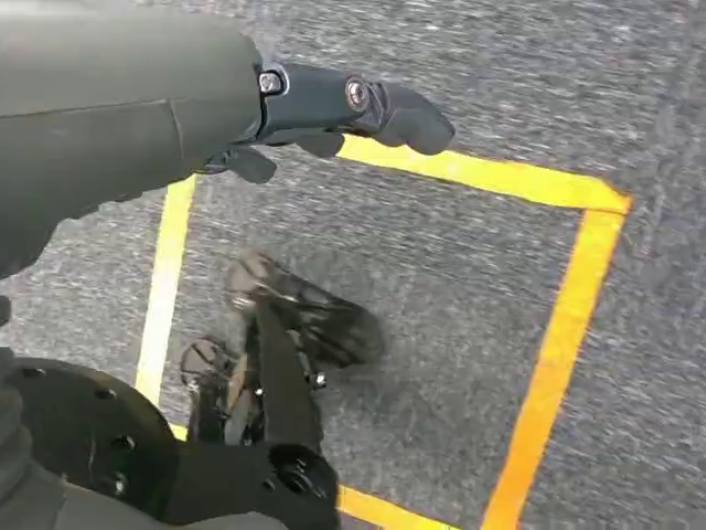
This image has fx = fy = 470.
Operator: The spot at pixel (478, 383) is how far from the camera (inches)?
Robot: 7.4 inches
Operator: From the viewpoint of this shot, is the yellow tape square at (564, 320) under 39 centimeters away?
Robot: Yes
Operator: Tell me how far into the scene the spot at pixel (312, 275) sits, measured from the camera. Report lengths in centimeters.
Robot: 19.3 centimeters
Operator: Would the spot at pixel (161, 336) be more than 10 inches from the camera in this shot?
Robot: No
